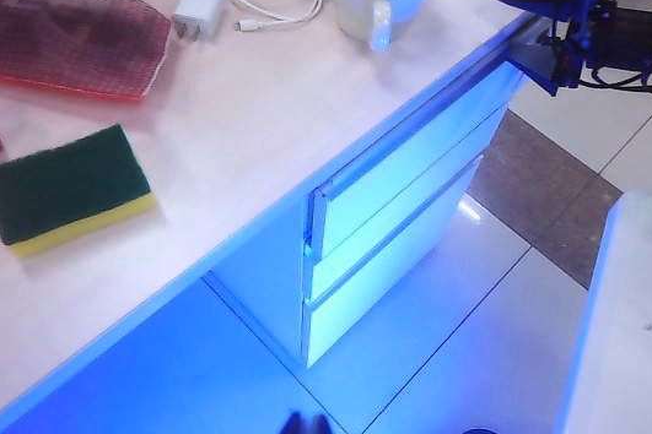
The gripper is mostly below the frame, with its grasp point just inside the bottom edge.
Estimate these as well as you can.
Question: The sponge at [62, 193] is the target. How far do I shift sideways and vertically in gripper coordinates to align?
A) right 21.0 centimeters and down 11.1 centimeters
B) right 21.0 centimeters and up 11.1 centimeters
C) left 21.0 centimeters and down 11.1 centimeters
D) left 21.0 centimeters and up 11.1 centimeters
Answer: C) left 21.0 centimeters and down 11.1 centimeters

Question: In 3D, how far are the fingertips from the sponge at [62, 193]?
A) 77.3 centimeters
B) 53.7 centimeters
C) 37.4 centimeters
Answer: C) 37.4 centimeters

